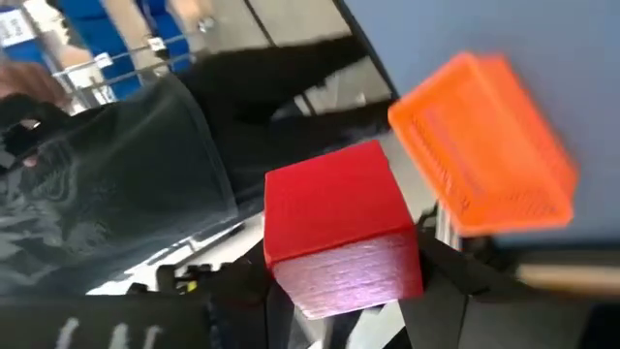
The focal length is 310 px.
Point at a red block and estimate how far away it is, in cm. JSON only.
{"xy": [341, 237], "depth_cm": 6.1}
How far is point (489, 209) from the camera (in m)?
0.321
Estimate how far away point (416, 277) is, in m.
0.073
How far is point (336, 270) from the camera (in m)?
0.067
